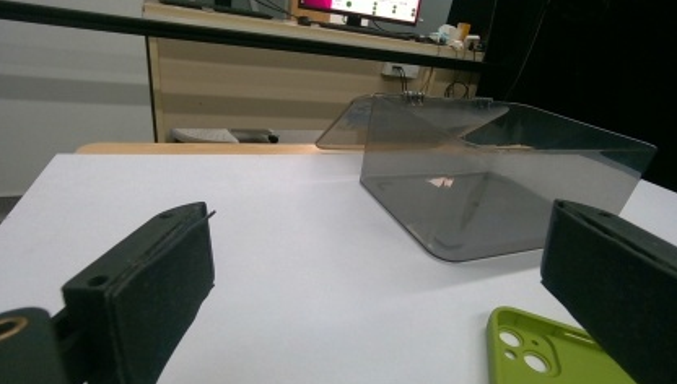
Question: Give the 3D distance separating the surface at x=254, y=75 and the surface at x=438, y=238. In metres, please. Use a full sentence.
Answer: In the real scene, the surface at x=254, y=75 and the surface at x=438, y=238 are separated by 1.290 metres, point to point.

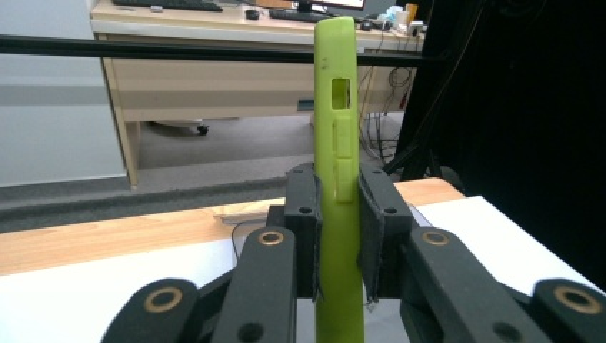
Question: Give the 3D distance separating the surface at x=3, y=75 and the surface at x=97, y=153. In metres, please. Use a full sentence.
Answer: In the real scene, the surface at x=3, y=75 and the surface at x=97, y=153 are separated by 0.391 metres, point to point.

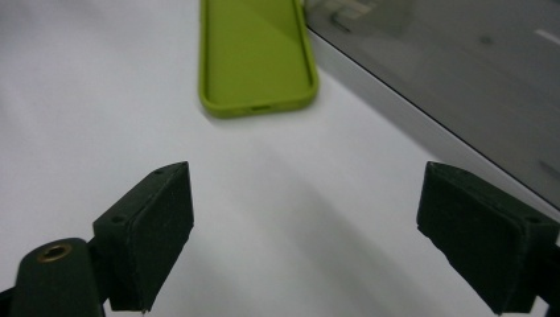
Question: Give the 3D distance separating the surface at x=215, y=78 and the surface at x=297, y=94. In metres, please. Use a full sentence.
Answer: In the real scene, the surface at x=215, y=78 and the surface at x=297, y=94 are separated by 0.060 metres, point to point.

